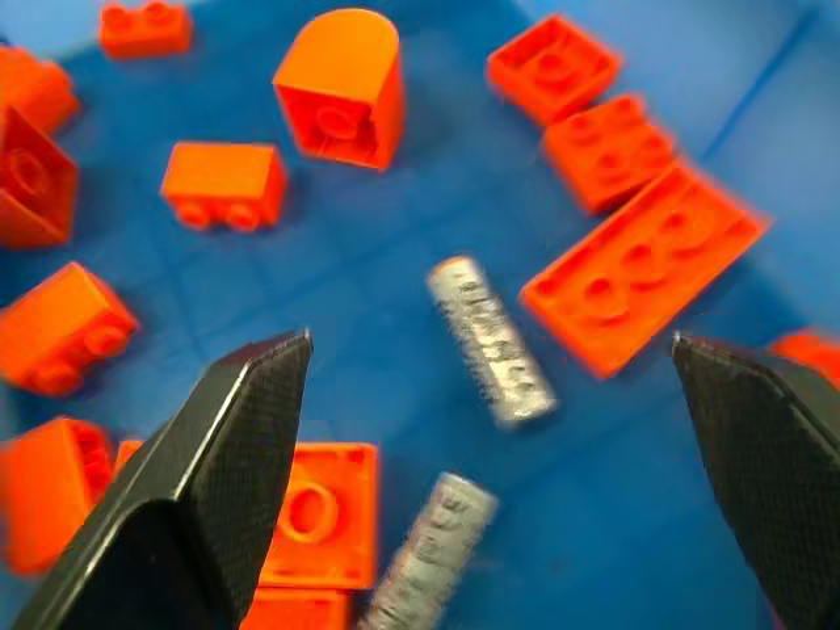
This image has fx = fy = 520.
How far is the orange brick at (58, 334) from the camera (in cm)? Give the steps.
Real size ≈ 2.4 cm
Edges: (27, 295), (85, 368)
Apparent size = sqrt((85 - 27)^2 + (368 - 295)^2) = 93 px
Distance from the camera = focal length * real size / apparent size = 520 * 2.4 / 93 = 13.4 cm
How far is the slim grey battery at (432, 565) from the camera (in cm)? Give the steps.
Real size ≈ 1.4 cm
Edges: (400, 548), (459, 579)
Apparent size = sqrt((459 - 400)^2 + (579 - 548)^2) = 67 px
Distance from the camera = focal length * real size / apparent size = 520 * 1.4 / 67 = 10.9 cm
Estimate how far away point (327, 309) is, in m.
0.15
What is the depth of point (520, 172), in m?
0.17
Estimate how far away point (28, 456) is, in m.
0.12
